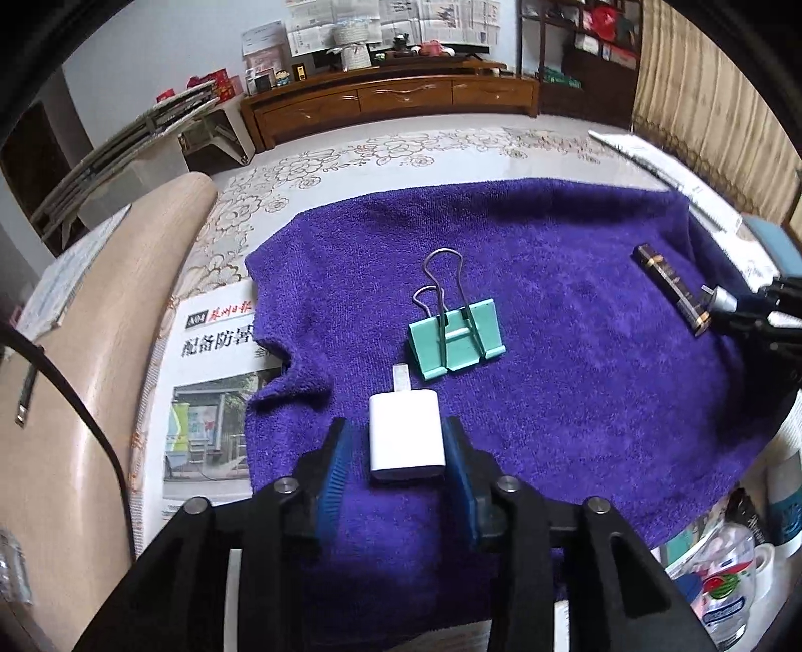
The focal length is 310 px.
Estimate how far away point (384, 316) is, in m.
0.160
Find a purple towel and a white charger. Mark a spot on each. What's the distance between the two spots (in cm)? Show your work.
Purple towel: at (602, 397), depth ≈ 12.4 cm
White charger: at (405, 417), depth ≈ 10.6 cm
Gap in the image plane ≈ 9.7 cm
Depth gap = 12.4 - 10.6 = 1.8 cm
Total distance = √(gap in the image plane² + depth gap²) = √(9.7² + 1.8²) = 9.9 cm
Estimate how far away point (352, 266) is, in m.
0.171
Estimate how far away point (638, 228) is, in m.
0.183
